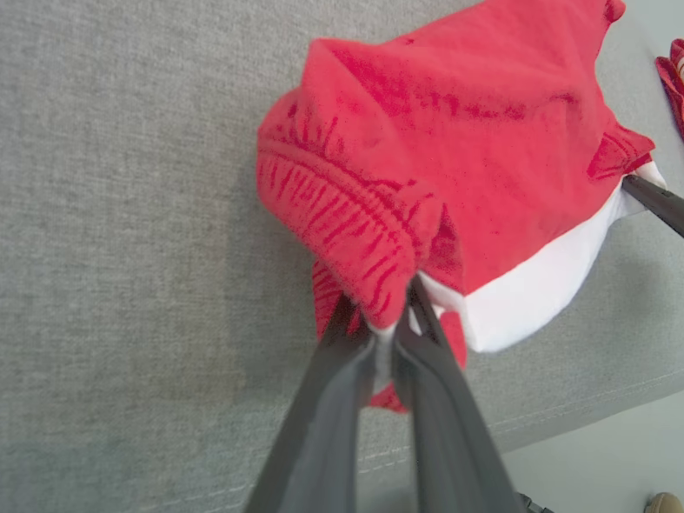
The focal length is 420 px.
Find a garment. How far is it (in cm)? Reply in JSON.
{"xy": [450, 152], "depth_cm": 15.6}
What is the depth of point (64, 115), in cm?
11.0
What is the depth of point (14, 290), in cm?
9.9
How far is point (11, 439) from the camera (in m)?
0.096
